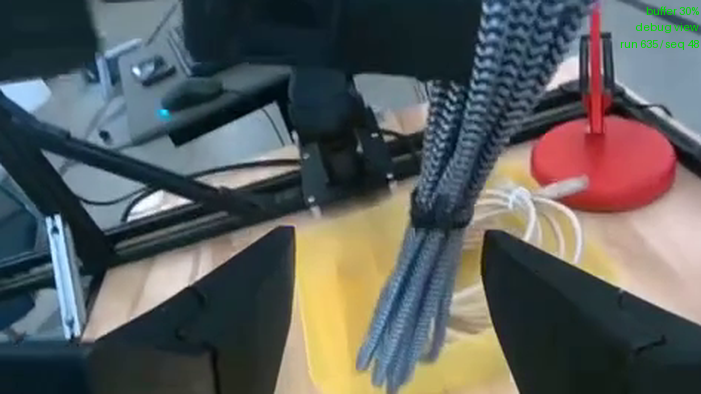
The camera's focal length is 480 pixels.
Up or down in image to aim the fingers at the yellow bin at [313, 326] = down
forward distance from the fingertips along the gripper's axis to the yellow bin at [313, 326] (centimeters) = 31.2
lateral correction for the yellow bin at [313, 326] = left
